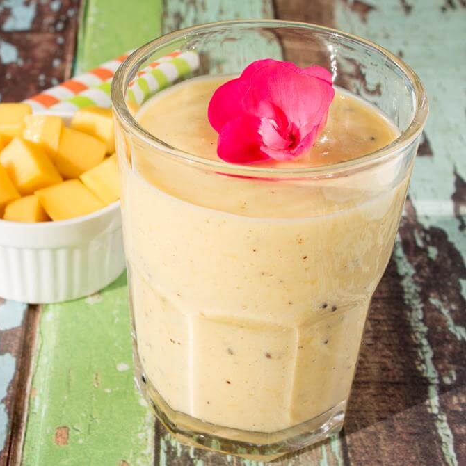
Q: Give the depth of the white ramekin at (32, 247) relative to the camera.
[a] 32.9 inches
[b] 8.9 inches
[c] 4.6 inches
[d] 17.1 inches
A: d
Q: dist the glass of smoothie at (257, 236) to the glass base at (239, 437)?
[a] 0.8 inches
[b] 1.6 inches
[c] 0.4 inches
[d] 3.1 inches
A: d
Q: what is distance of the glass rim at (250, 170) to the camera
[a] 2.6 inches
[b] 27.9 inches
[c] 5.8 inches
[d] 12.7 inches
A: d
